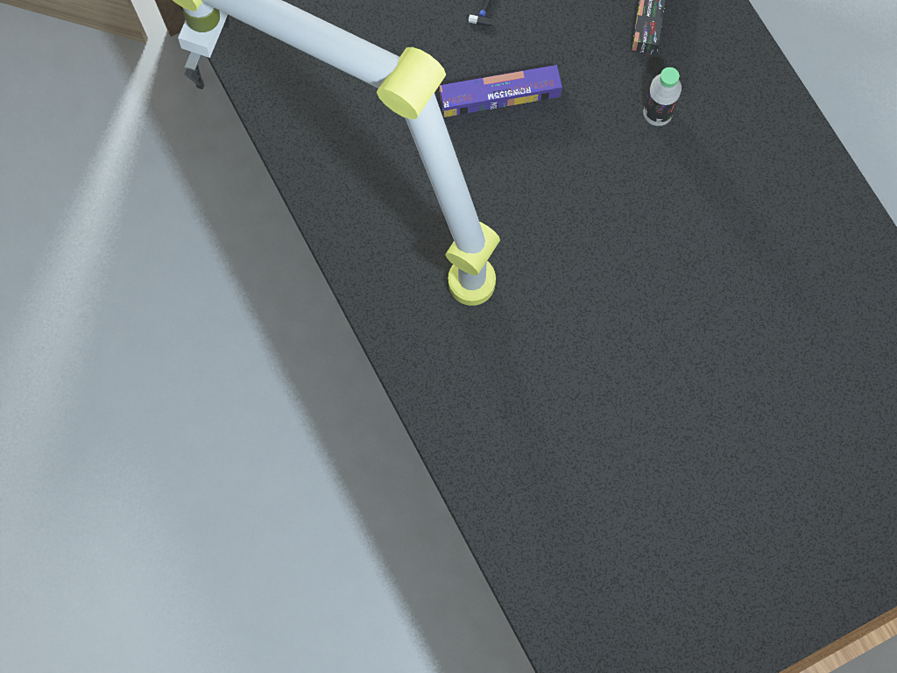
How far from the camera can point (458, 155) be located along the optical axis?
2445mm

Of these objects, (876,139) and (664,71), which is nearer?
(664,71)

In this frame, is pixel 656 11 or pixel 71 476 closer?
pixel 656 11

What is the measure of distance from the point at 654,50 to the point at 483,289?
0.535 metres

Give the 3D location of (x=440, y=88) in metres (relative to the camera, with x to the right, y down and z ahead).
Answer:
(-0.014, -0.427, 2.436)

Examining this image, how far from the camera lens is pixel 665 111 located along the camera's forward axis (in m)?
2.400

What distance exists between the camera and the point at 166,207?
3187 mm

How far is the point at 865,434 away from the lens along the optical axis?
2311 millimetres

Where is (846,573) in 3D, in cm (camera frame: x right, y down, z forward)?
(63.2, 37.6, 225.3)

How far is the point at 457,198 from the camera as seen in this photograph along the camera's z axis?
2.001 meters

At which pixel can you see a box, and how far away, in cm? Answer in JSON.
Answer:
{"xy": [500, 90], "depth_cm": 243.4}

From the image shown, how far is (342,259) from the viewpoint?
2.397 metres

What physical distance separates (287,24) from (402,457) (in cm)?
141.2

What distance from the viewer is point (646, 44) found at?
8.069 ft

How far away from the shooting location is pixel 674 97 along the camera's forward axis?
2357 millimetres

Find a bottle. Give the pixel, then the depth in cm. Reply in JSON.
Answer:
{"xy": [662, 97], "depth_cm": 235.5}

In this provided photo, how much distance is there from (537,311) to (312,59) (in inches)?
23.80

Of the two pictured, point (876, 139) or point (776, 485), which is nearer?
point (776, 485)

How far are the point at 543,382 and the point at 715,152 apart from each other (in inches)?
19.93
